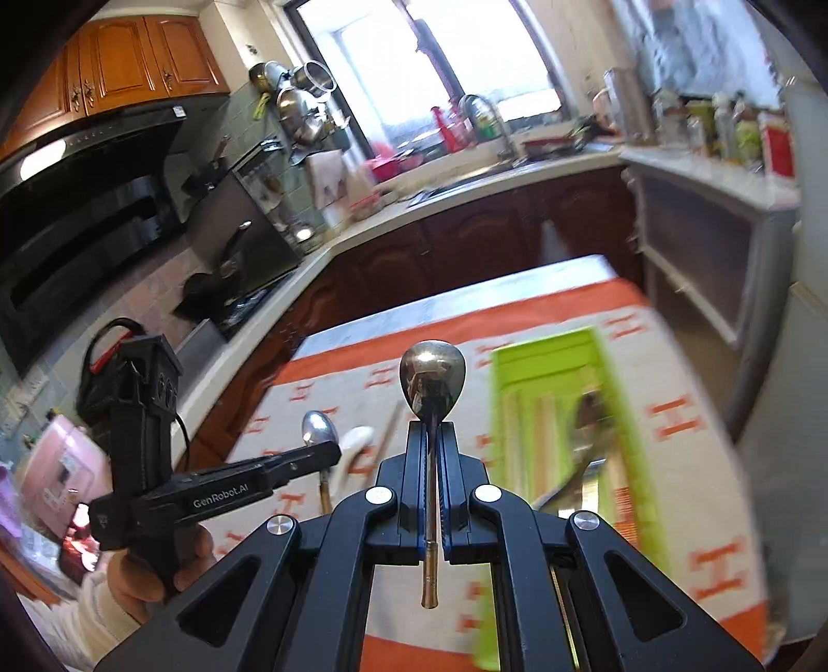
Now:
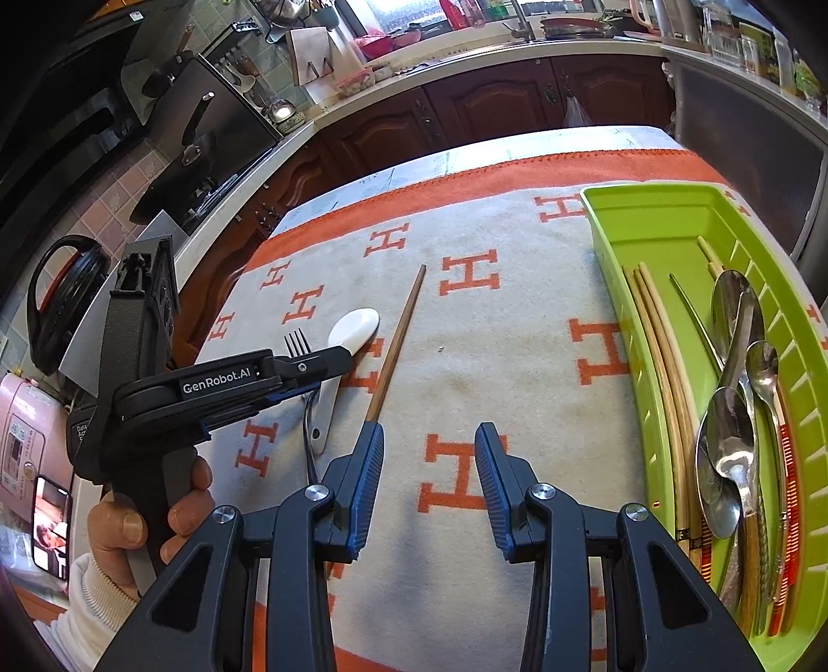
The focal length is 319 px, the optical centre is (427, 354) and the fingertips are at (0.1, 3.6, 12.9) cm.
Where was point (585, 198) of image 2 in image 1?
[493, 356]
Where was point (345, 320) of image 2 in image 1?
[351, 432]
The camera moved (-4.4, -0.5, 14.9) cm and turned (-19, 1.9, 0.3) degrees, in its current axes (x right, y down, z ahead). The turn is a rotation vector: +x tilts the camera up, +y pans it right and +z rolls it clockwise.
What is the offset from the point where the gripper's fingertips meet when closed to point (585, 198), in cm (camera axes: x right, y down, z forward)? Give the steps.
Same point in image 1: (493, 356)
Lens distortion: too large to triangulate
Depth by eye: about 16.8 cm
Right of the camera: about 10.1 cm
Down from the camera: about -10.0 cm
Offset = (right, down, depth) - fingertips = (10.1, -10.0, 16.8) - (0.1, 3.6, 12.9) = (10.0, -13.6, 3.9) cm
Between the fingers? no
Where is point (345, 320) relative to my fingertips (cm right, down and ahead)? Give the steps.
Same point in image 1: (351, 432)
Lens distortion: small
Corrected for the turn = (351, 432) rotated by (19, -1.9, -0.3) degrees = (342, 325)
Disparity in y = 325 - 320 = 5 px, too small to triangulate
Depth by eye: about 24.9 cm
Right of the camera: about -6.5 cm
Down from the camera: about -2.8 cm
Offset = (right, down, depth) - fingertips = (-6.5, -2.8, 24.9) - (0.1, 3.6, 12.9) = (-6.6, -6.4, 12.0) cm
Between the fingers? no
